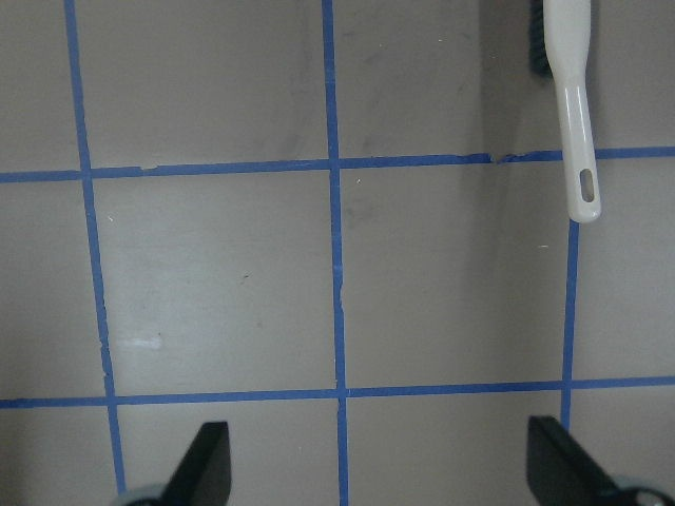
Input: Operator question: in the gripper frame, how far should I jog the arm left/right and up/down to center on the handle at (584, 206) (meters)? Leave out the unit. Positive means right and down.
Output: [0.185, -0.072]
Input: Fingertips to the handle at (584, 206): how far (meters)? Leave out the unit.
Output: 0.318
